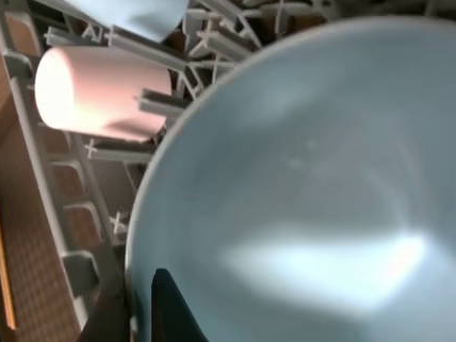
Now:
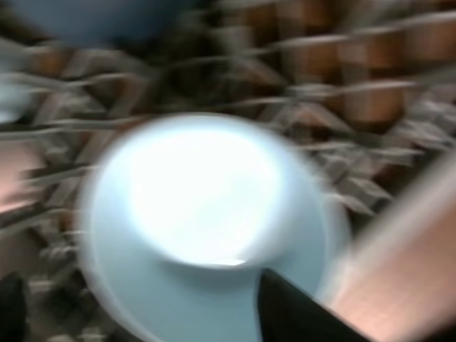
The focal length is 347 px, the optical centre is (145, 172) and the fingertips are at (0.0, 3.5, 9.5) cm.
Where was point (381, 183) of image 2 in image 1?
out of view
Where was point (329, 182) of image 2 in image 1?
out of view
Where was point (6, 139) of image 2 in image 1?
[137, 52]
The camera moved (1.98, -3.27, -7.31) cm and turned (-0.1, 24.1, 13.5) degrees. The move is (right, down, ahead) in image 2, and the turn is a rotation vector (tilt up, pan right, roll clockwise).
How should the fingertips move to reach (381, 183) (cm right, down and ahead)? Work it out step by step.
Same point in image 1: out of view, so can't triangulate
Depth by eye: about 24.3 cm
Right of the camera: about 16.7 cm
Down from the camera: about 0.8 cm
Offset = (right, down, depth) - fingertips = (16.7, 0.8, 24.3) - (0.0, 3.5, 9.5) = (16.7, -2.7, 14.8) cm
Between the fingers? no
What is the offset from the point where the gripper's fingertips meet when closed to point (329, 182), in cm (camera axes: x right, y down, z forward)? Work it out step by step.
Same point in image 1: out of view, so can't triangulate
Depth by eye: about 25.4 cm
Right of the camera = (x - centre x) * depth / focal length = (329 - 145) * 25.4 / 347 = 13.5 cm
Down from the camera = (y - centre y) * depth / focal length = (182 - 172) * 25.4 / 347 = 0.7 cm
Offset = (right, down, depth) - fingertips = (13.5, 0.7, 25.4) - (0.0, 3.5, 9.5) = (13.5, -2.8, 15.9) cm
Between the fingers? no
